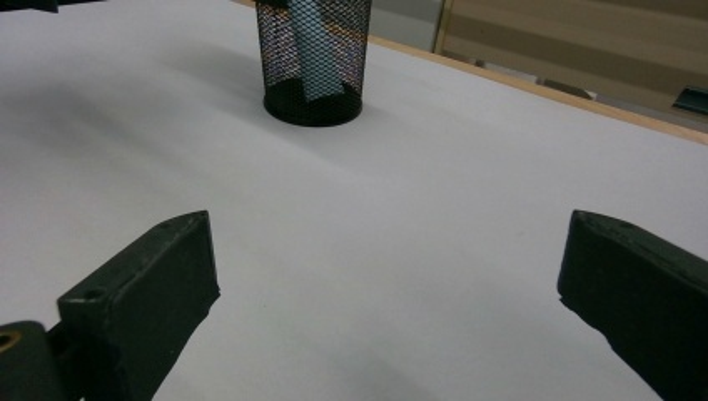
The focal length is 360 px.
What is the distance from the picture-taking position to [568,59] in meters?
1.222

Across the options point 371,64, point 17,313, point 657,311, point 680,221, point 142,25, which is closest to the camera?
point 657,311

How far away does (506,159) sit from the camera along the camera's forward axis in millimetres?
271

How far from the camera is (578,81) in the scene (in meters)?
1.241

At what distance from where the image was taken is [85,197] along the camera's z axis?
200mm

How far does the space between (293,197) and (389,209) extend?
5.8 cm

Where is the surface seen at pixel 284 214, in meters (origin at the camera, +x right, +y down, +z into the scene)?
(-0.038, 0.008, 0.205)

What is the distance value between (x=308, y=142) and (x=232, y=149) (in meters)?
0.053

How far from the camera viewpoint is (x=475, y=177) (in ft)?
0.820

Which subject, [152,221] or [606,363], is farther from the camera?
[152,221]

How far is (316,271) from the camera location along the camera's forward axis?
0.177m

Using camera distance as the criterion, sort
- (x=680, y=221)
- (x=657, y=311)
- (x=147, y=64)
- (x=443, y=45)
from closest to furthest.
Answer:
(x=657, y=311) < (x=680, y=221) < (x=147, y=64) < (x=443, y=45)

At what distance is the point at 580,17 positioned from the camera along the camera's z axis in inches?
44.90

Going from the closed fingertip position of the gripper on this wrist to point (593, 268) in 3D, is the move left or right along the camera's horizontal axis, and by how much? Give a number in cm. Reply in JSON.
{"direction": "right", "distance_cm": 4.7}

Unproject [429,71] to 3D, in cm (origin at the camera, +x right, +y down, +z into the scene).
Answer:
(8.6, -14.4, 40.0)

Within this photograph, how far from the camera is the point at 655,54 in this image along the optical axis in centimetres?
108.4

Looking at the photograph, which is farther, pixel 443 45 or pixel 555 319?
pixel 443 45

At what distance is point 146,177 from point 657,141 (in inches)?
15.77

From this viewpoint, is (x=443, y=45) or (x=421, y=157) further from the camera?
(x=443, y=45)

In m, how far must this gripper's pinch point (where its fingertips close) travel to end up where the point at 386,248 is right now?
0.082

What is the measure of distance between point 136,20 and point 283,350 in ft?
1.548

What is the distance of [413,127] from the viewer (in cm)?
29.6

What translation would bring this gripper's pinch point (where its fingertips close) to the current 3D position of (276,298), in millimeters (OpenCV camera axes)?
(-43, 35, 50)

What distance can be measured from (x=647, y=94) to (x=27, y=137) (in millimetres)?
1501

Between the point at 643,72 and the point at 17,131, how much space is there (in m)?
1.482

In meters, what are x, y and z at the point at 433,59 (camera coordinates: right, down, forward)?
(0.109, -0.192, 0.487)

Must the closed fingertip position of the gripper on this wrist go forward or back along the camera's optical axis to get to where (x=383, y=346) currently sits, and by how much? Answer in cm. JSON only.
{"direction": "forward", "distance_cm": 3.7}
